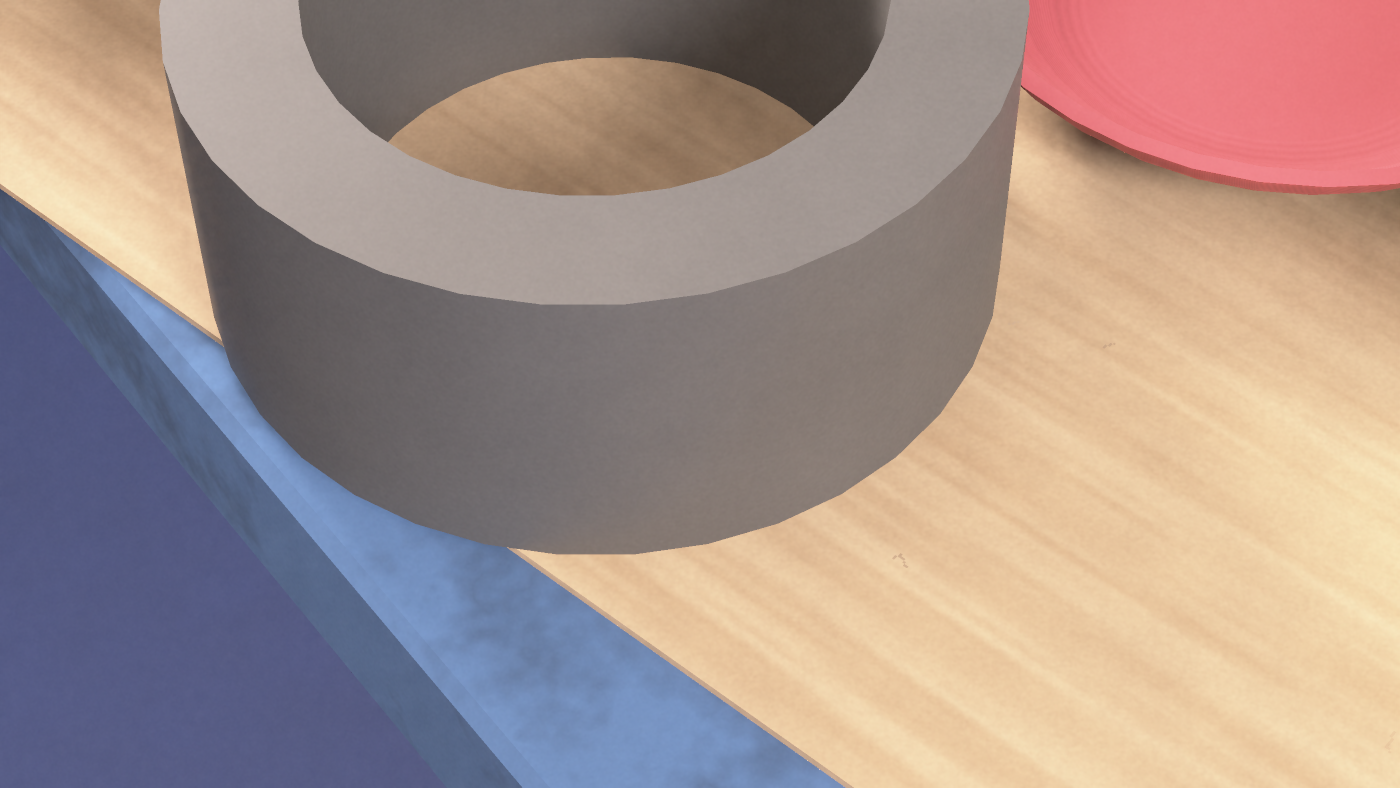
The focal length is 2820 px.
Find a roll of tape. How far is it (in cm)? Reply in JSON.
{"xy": [598, 305], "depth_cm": 32.7}
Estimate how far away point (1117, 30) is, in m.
0.422
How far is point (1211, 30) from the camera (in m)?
0.422
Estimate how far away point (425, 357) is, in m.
0.340
